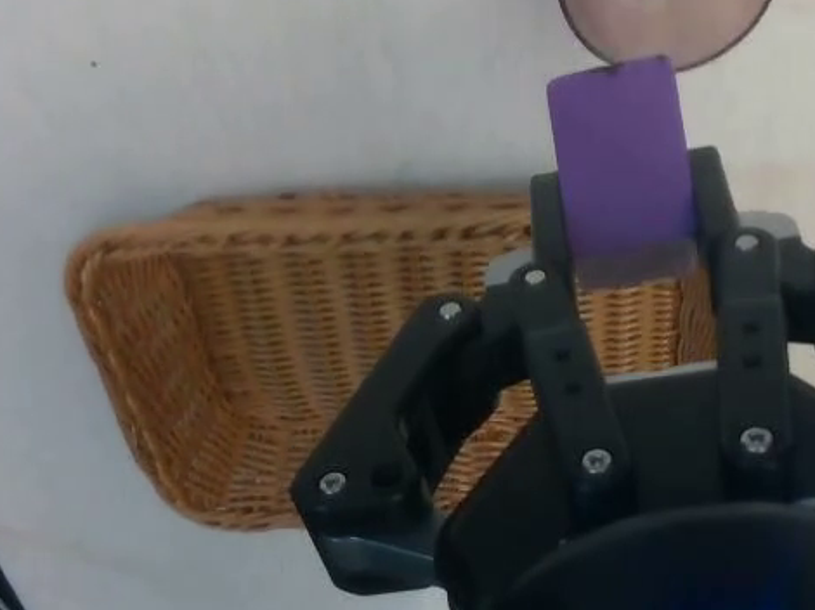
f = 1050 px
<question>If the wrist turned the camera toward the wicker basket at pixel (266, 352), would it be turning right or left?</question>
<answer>Left</answer>
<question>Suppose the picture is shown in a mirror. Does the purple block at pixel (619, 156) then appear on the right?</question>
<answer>No</answer>
